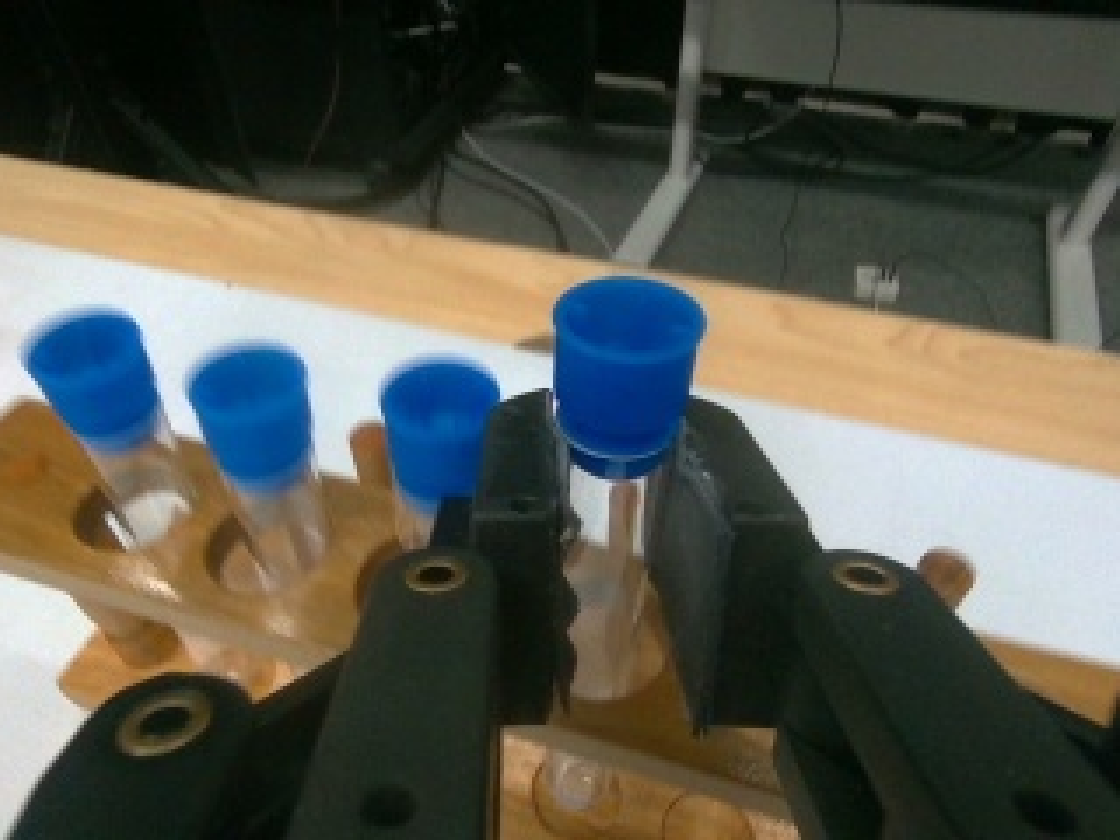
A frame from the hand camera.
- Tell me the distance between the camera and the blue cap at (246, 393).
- 107 mm
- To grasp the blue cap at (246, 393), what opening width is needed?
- 15 mm
